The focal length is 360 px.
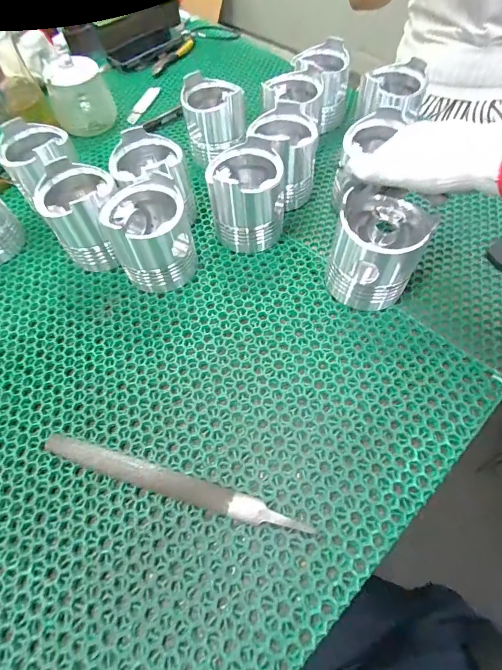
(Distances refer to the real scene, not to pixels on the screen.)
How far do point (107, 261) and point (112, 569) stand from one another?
1.078 ft

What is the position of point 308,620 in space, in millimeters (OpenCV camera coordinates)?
(40, 200, 253)

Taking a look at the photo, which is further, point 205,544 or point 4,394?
point 4,394

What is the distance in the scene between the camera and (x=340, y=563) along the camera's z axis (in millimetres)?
270

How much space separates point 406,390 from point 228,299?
0.668 feet

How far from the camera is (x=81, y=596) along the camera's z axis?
0.878 feet

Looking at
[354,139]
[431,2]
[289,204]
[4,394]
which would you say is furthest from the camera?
[431,2]

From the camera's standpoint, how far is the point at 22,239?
1.527ft

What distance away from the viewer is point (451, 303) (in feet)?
1.27

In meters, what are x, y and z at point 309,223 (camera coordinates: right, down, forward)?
(0.075, -0.143, 0.462)

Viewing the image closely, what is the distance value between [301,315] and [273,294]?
41 millimetres

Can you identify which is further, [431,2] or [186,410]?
[431,2]

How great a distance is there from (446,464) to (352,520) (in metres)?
0.09

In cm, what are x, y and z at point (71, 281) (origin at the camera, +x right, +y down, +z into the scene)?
(-21.4, -6.3, 42.9)

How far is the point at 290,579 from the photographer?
0.27 meters

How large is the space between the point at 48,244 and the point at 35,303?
9.5 centimetres

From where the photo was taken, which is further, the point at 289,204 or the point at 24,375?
the point at 289,204

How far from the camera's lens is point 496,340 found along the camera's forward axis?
0.36 meters

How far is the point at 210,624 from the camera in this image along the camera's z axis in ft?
0.84

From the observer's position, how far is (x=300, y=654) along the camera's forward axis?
244mm

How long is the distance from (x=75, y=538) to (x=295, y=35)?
2195 millimetres

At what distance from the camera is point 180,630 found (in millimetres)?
255

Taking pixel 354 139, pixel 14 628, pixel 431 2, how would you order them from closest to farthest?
pixel 14 628 < pixel 354 139 < pixel 431 2
